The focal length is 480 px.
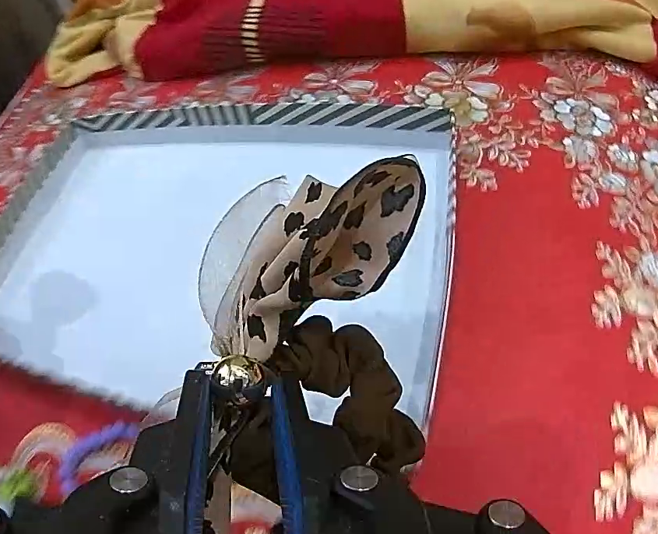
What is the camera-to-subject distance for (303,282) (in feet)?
0.41

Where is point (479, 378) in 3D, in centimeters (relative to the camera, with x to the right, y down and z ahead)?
(7.9, 5.7, 23.7)

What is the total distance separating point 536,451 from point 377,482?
173 millimetres

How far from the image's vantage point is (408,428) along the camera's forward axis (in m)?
0.12

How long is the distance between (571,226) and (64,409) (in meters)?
0.34

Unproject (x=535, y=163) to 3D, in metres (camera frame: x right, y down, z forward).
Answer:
(0.149, -0.071, 0.313)

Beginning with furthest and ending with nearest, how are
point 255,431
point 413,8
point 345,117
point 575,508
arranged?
point 413,8 > point 345,117 > point 575,508 > point 255,431

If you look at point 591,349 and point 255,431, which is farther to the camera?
point 591,349

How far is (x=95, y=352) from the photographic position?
0.890 ft

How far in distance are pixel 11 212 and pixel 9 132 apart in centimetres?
22.0

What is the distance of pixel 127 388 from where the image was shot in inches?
10.04

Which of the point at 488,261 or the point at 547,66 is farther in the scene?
the point at 547,66

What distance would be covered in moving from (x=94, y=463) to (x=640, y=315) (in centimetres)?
32.4

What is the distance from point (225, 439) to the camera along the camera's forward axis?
0.12 meters

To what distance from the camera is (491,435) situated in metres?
0.22

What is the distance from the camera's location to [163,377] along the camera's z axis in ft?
0.84

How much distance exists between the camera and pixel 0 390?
0.26m
